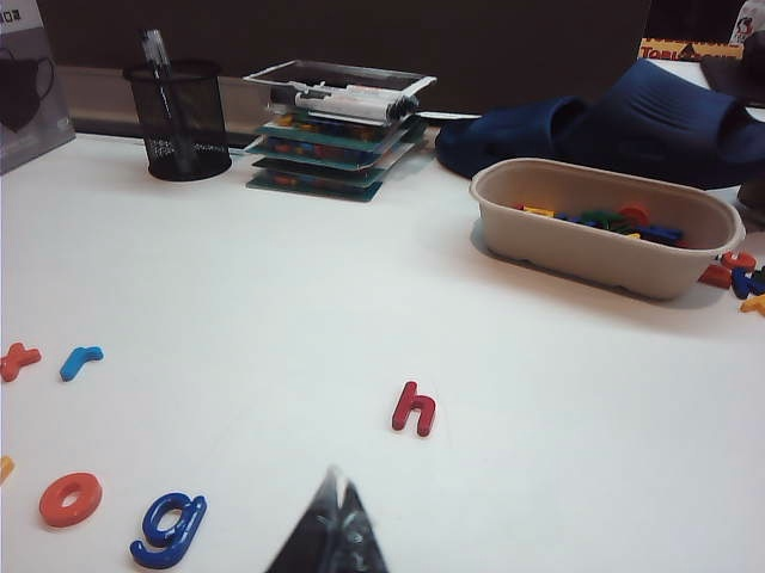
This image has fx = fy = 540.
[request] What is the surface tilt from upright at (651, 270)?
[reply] 17 degrees.
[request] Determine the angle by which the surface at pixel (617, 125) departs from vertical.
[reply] 17 degrees.
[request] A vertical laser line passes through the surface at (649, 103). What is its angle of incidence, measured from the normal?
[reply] 38 degrees.
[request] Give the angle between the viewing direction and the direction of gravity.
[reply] 56 degrees.
